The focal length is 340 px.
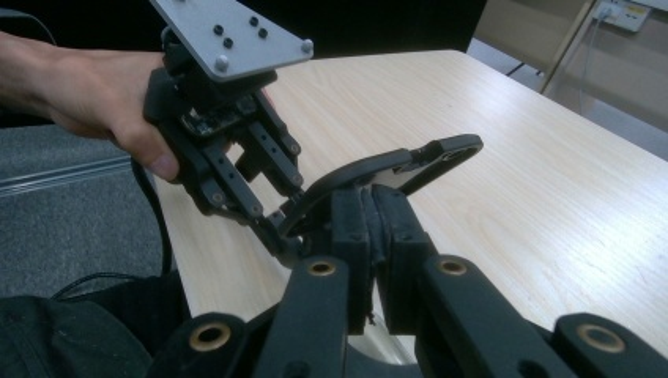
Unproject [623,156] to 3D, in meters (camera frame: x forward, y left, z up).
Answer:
(0.448, -0.382, 0.042)

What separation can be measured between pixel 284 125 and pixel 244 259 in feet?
0.340

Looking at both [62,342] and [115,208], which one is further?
[115,208]

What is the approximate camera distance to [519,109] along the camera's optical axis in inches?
20.24

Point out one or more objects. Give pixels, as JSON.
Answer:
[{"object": "black lid", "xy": [393, 170]}]

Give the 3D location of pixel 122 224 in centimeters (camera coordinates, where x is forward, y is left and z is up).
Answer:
(104.5, 64.8, -11.0)

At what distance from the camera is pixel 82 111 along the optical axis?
0.607 ft

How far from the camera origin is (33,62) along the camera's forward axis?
192 millimetres

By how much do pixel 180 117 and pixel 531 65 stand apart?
6.237ft

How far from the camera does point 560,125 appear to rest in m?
0.494

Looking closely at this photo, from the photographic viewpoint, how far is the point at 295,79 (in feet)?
1.593

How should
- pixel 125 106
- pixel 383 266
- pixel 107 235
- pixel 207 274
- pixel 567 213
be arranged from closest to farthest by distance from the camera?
pixel 383 266 → pixel 125 106 → pixel 207 274 → pixel 567 213 → pixel 107 235

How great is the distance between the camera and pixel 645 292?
0.281 m

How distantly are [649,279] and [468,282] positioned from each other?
13.34 inches

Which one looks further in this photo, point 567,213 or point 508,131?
point 508,131

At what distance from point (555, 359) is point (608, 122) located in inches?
73.97

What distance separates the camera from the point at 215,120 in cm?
19.2

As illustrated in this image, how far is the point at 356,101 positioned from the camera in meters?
0.460
